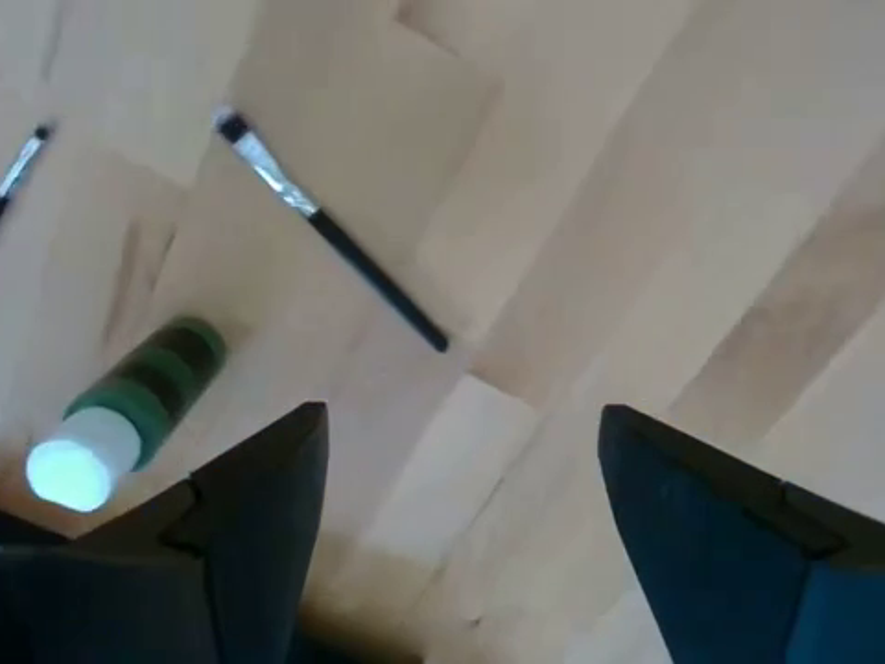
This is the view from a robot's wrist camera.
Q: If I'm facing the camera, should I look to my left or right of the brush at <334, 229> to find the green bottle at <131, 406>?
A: right
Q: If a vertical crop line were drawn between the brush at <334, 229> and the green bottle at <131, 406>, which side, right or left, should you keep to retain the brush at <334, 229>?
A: right
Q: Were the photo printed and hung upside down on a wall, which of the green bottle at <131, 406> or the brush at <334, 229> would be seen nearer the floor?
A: the brush
